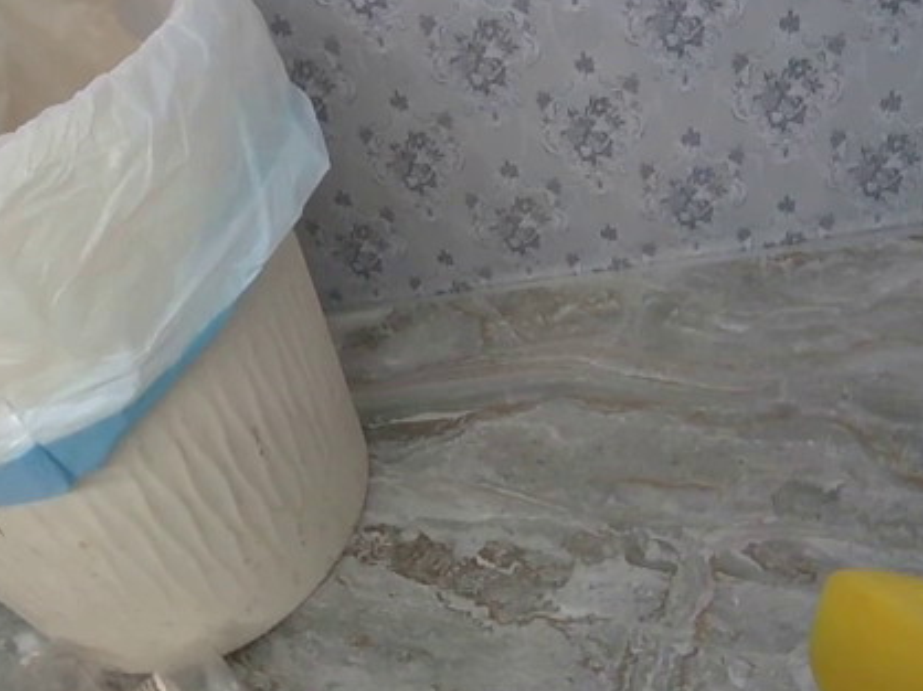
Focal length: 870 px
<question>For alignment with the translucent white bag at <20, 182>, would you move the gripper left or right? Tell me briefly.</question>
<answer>To line up with the translucent white bag at <20, 182>, the gripper must shift left.</answer>
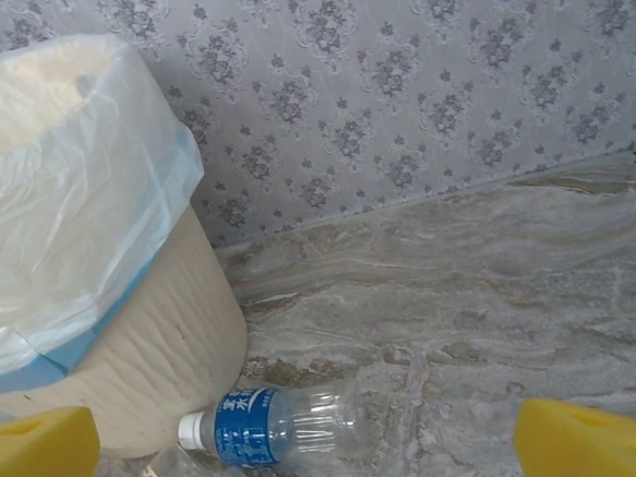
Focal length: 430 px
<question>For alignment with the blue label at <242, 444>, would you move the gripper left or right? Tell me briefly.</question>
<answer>To line up with the blue label at <242, 444>, the gripper must shift left.</answer>
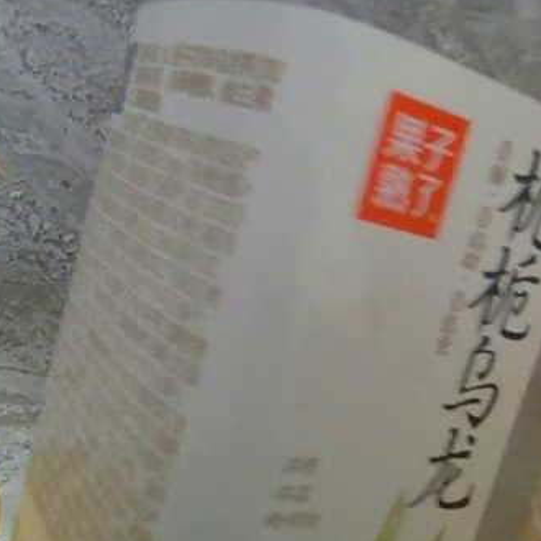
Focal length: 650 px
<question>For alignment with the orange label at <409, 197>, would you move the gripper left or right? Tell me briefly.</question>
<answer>To line up with the orange label at <409, 197>, the gripper must shift right.</answer>
